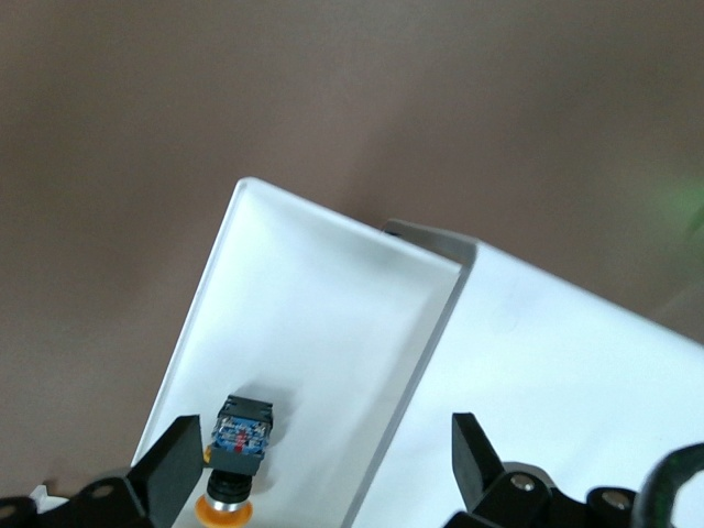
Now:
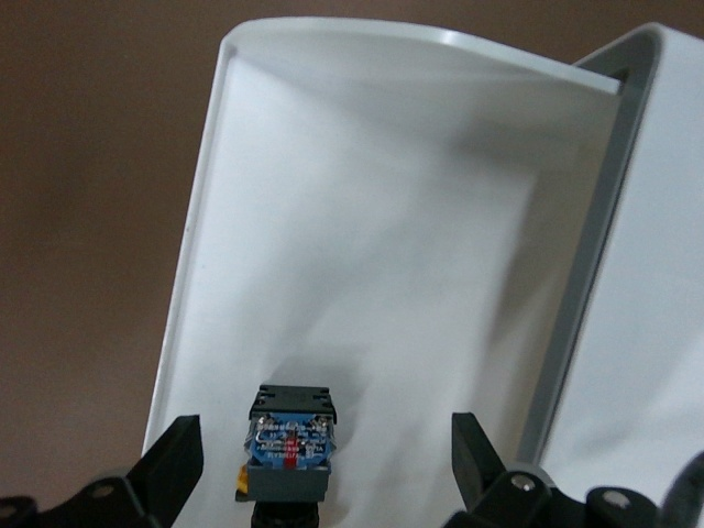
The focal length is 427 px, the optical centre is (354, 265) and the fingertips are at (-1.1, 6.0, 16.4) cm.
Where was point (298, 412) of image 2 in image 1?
[248, 419]
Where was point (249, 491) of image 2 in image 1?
[209, 462]
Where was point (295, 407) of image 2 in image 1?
[247, 415]
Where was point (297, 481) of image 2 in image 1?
[241, 461]
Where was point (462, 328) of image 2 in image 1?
[367, 378]
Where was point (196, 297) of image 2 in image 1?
[197, 334]
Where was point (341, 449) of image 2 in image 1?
[273, 445]
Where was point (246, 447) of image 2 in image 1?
[213, 435]
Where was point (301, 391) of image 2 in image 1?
[254, 403]
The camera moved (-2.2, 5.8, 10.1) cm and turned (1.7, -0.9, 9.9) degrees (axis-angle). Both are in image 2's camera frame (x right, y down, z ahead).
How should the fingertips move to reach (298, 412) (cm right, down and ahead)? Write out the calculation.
Same point in image 1: (248, 419)
Lens distortion: small
With the camera's turn undone = (248, 419) rotated by (-1.7, 0.9, -9.9) degrees = (283, 448)
Parallax in y = 448 − 412 = 36 px
Pixels from centre = 448 − 265 = 183 px
Depth = (focal length × move down − pixels from centre × move ahead) ÷ parallax = (427 × 5.8 − 183 × 10.1) ÷ 36 = (2476.6 − 1848.3) ÷ 36 = 628.3 ÷ 36 = 17.5 cm
Right of the camera = (x − centre x) × depth ÷ focal length = (298 − 354) × 17.5 ÷ 427 = -2.3 cm
Down from the camera = (y − centre y) × depth ÷ focal length = (412 − 265) × 17.5 ÷ 427 = 6.0 cm
Offset = (right, down, depth) − fingertips = (-2.3, 6.0, 17.5) − (-1.1, 6.0, 16.4) = (-1.2, 0.0, 1.1) cm
Between the fingers? maybe
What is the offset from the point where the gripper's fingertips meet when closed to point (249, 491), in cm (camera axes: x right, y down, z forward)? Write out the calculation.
Same point in image 1: (209, 462)
Lens distortion: small
With the camera's turn undone = (209, 462) rotated by (-1.7, 0.9, -9.9) degrees = (252, 498)
Parallax in y = 498 − 491 = 7 px, too small to triangulate
Depth ≈ 17.0 cm
Right of the camera = (x − centre x) × depth ÷ focal length = (249 − 354) × 17.0 ÷ 427 = -4.2 cm
Down from the camera = (y − centre y) × depth ÷ focal length = (491 − 265) × 17.0 ÷ 427 = 9.0 cm
Offset = (right, down, depth) − fingertips = (-4.2, 9.0, 17.0) − (-1.1, 6.0, 16.4) = (-3.1, 3.0, 0.6) cm
Between the fingers? no
